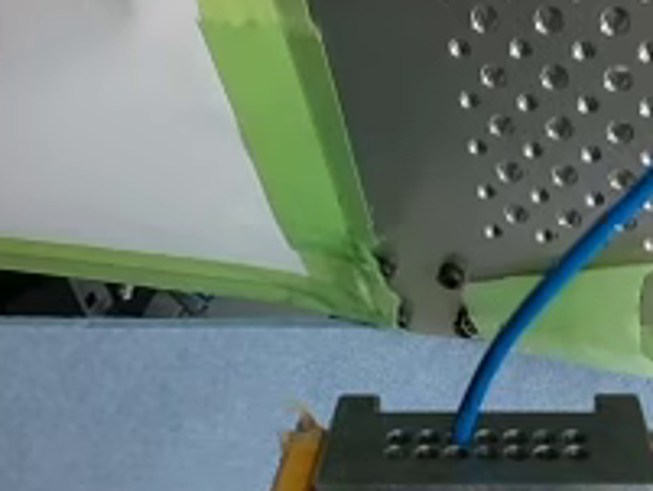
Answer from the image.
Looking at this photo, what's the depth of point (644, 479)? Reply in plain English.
That's 10.5 cm.
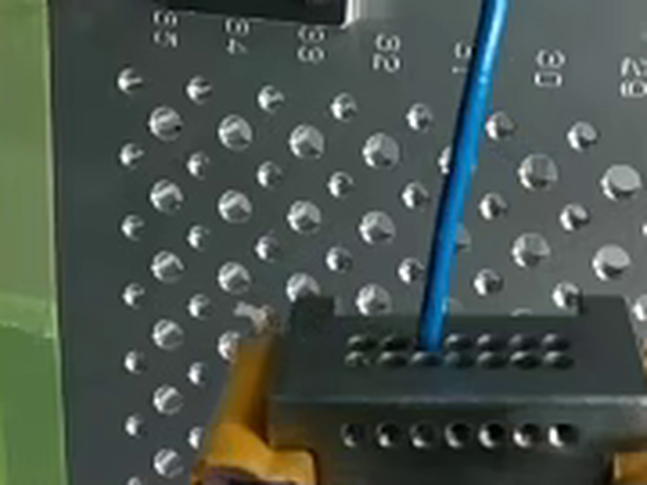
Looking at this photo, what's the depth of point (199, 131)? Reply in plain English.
That's 28.7 cm.
